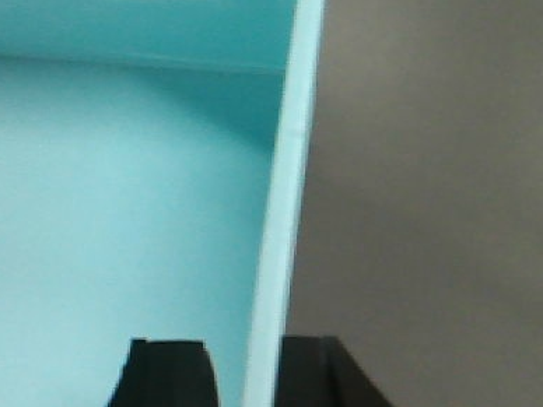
* **the spot at (179, 274) distance from viewpoint:** 0.20m
* **greater camera distance (the spot at (276, 225), the spot at (97, 346)):** the spot at (97, 346)
* **dist the spot at (121, 334) to the spot at (276, 225):** 0.11m
* **depth at the spot at (74, 343):** 0.20m
* **depth at the spot at (121, 334):** 0.20m
* **depth reading for the spot at (255, 172):** 0.22m
